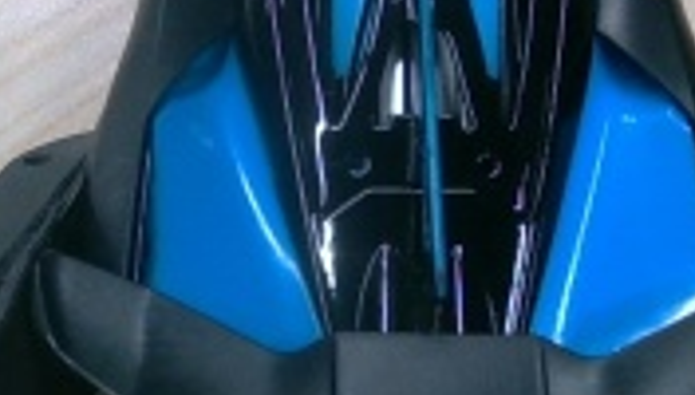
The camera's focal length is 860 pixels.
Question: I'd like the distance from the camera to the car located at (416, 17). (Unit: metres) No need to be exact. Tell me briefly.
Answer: Somewhere near 0.08 metres.

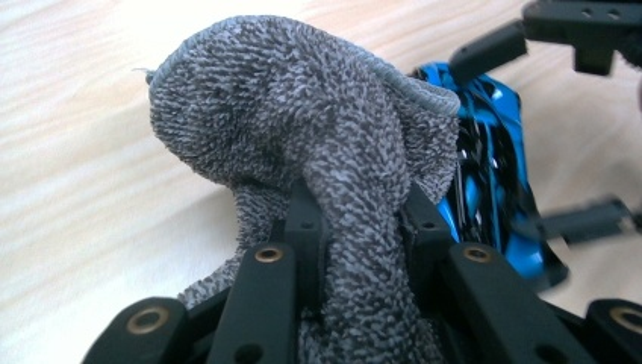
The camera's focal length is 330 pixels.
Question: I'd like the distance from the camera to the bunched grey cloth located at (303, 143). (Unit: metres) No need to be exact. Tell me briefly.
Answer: Somewhere near 0.09 metres.

